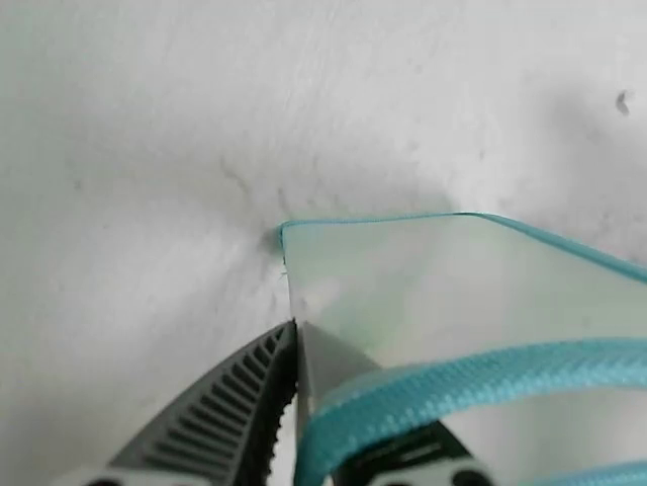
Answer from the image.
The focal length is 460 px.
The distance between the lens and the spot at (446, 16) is 290 millimeters.
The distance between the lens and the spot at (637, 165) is 280 millimeters.
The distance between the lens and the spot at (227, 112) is 284 millimeters.
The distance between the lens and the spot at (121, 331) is 271 millimeters.
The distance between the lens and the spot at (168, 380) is 269 millimeters.
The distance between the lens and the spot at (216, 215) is 278 millimeters.
